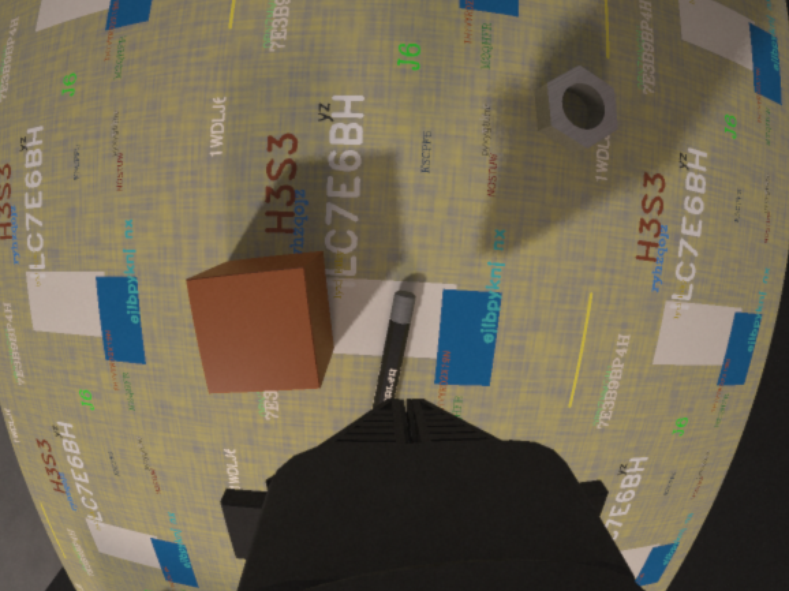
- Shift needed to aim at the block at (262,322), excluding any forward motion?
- left by 5.0 cm and up by 2.8 cm
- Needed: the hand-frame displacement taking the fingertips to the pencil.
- left by 0.2 cm, up by 0.6 cm and forward by 4.6 cm
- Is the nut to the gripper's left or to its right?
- right
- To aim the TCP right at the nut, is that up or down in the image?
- up
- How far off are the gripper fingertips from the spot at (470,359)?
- ~6.4 cm
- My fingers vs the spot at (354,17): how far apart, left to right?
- left by 1.9 cm
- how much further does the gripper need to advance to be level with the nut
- ~4.8 cm
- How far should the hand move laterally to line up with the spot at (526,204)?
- right by 5.7 cm
